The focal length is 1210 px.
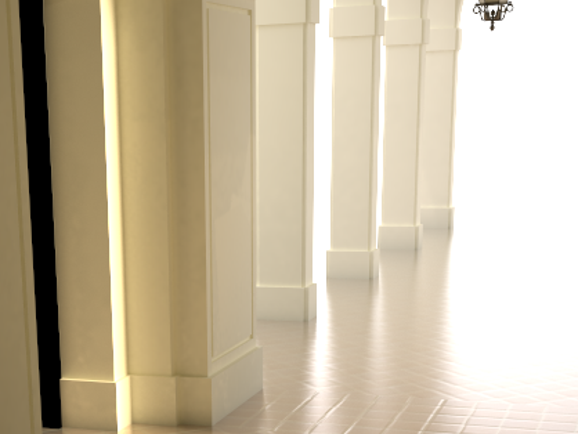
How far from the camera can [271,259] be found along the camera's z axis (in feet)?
51.2

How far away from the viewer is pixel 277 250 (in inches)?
612

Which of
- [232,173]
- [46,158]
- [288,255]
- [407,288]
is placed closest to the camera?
[46,158]

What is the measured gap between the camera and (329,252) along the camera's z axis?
19.3m

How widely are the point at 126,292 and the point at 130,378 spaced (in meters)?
0.75

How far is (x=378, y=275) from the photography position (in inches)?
769

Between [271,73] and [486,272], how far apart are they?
602 centimetres

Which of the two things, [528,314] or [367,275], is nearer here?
[528,314]

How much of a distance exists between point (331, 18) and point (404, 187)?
472 cm

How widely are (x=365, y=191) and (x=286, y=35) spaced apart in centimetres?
438

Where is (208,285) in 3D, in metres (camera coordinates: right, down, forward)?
(-0.68, 0.57, 10.34)

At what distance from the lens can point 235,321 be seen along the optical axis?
1108 centimetres

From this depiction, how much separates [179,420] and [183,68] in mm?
2938

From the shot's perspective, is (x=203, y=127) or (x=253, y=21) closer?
(x=203, y=127)

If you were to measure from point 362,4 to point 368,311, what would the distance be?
5054 millimetres

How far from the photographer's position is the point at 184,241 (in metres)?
10.3

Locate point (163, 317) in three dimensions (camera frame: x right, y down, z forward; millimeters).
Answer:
(-1056, 835, 10327)

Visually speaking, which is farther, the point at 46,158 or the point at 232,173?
the point at 232,173

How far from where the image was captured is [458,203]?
32.6 metres

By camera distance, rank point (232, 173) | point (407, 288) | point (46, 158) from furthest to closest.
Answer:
point (407, 288) → point (232, 173) → point (46, 158)

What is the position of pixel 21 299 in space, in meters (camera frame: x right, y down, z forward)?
(-1.58, 0.47, 7.13)

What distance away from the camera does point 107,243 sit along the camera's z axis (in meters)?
10.1

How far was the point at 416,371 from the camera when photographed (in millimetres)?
12538
